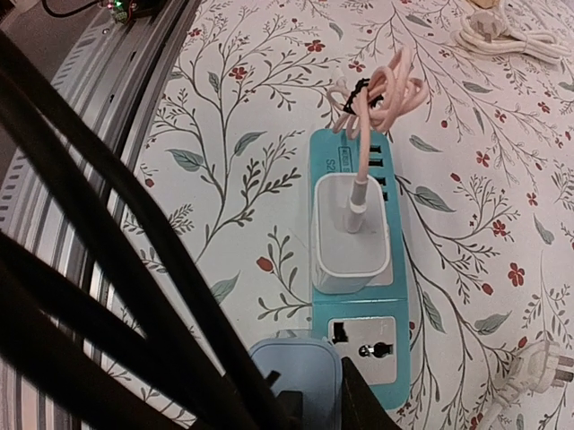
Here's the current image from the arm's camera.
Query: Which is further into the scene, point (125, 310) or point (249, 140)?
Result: Point (249, 140).
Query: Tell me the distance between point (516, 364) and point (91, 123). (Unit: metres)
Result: Approximately 0.383 meters.
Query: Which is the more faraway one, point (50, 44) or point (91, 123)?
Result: Point (50, 44).
